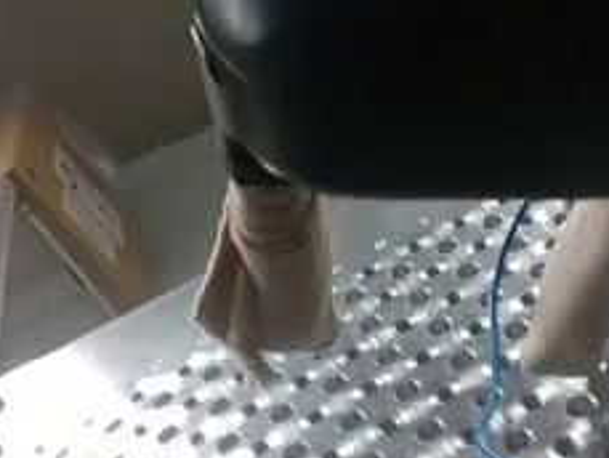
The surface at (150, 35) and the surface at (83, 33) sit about 0.176 meters from each other.
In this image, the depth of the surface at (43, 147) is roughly 1.753 meters.
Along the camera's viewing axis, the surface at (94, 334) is 0.365 meters out.
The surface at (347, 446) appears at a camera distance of 0.243 meters.
